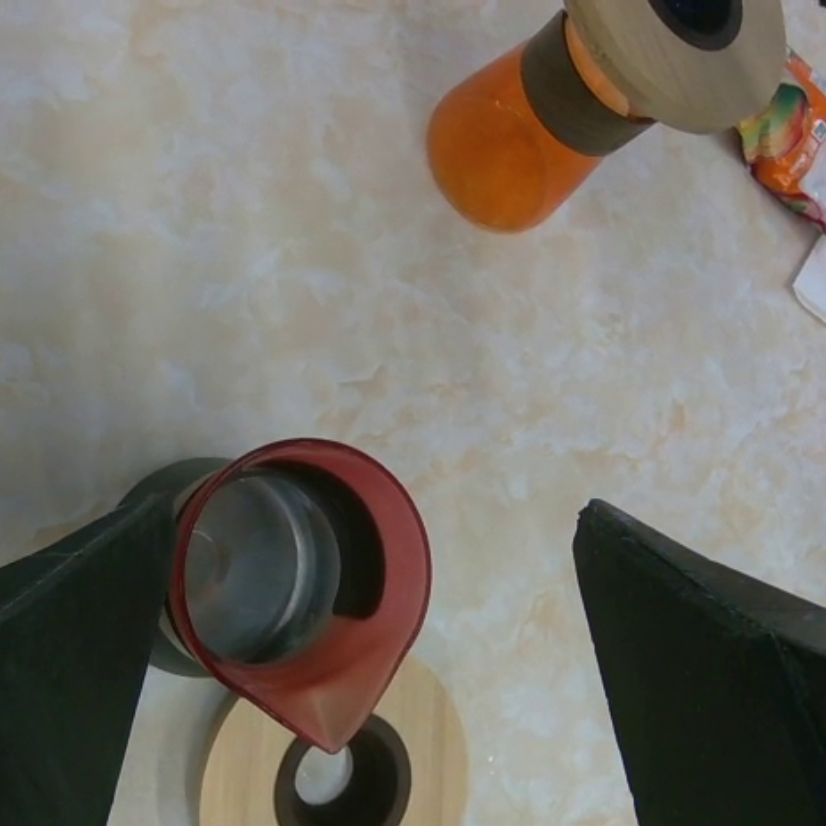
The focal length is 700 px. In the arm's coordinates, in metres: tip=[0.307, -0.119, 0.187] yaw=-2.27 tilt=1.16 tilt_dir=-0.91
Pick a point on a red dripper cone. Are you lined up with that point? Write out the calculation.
Red dripper cone: pixel (321, 588)
Spot straight below the gripper: (205, 555)
Error right in the picture ≈ 0.035 m
Error up in the picture ≈ -0.014 m
Picture right, in the arm's axes = (cos(yaw), sin(yaw)) = (cos(-2.27), sin(-2.27)) = (-0.644, -0.765)
Picture up, in the arm's axes = (-sin(yaw), cos(yaw)) = (0.765, -0.644)
Move = error right * picture right + error up * picture up = 0.035 * (-0.644, -0.765) + (-0.014) * (0.765, -0.644) = (-0.033, -0.018) m
Goal = tip + move = (0.307, -0.119) + (-0.033, -0.018) = (0.274, -0.137) m
Length of the move = sqrt((-0.033)^2 + (-0.018)^2) = 0.038 m
Lined up (within 0.02 m)? 0.038 >= 0.02, so no
